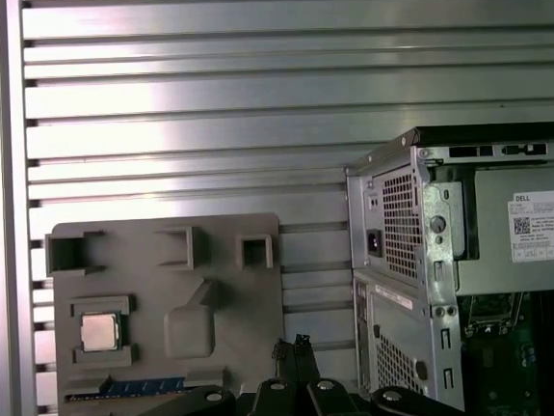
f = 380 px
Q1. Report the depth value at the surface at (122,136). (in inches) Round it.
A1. About 15in.

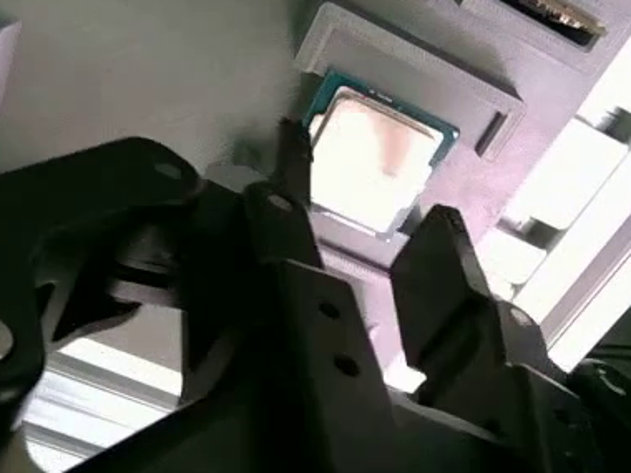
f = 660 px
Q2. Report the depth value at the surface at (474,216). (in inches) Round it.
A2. About 8in.

